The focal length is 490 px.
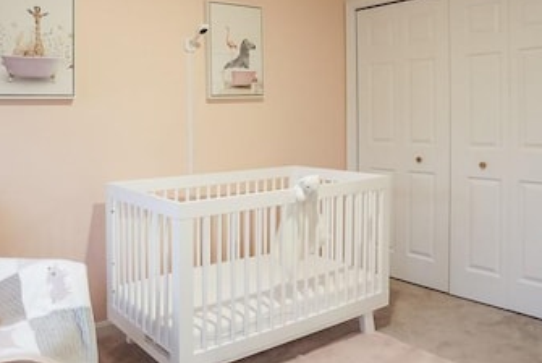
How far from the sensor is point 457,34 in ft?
10.2

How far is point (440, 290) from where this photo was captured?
3.43 meters

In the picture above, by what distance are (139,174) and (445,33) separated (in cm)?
209

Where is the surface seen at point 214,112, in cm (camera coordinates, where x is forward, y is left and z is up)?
(293, 35, 42)

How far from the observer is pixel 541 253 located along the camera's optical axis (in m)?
2.98

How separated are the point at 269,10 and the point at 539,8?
4.96ft

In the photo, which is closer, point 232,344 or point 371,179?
point 232,344

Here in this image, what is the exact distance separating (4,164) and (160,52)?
102cm

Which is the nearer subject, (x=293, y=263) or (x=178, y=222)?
(x=178, y=222)

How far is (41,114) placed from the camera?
2235mm

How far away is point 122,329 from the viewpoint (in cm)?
231

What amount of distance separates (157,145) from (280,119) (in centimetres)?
96

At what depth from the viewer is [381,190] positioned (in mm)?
2667

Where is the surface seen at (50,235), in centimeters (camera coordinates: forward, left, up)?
(234, 109, -27)

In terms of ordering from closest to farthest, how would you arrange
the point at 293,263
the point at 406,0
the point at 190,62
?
the point at 293,263, the point at 190,62, the point at 406,0

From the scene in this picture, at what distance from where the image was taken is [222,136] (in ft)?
9.81

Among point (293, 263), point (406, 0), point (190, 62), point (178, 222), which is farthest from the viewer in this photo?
point (406, 0)

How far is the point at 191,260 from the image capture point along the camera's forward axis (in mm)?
1893

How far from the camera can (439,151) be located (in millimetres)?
3305

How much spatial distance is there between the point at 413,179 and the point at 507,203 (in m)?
0.58

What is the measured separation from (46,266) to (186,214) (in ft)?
1.81

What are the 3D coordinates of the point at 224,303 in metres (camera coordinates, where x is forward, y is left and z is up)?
(2.13, 0.21, -0.50)

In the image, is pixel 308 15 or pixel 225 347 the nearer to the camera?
pixel 225 347
